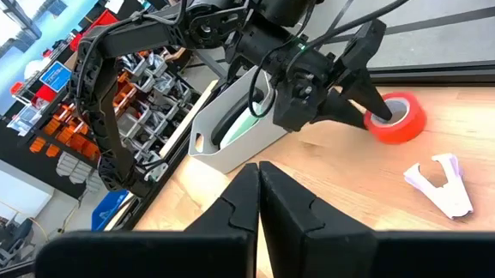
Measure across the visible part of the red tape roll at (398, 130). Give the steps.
Physical size ≈ 6.2 cm
Opposite edges: (377, 138), (416, 99)
Apparent size = √((416 - 377)² + (138 - 99)²) = 55 px
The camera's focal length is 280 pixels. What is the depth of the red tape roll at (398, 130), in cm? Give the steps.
Distance from the camera = focal length × physical size / apparent size = 280 × 6.2 / 55 = 31.6 cm
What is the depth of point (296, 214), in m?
0.06
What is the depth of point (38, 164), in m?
4.41
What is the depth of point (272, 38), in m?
0.33
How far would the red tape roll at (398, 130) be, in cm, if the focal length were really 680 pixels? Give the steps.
Distance from the camera = focal length × physical size / apparent size = 680 × 6.2 / 55 = 76.7 cm
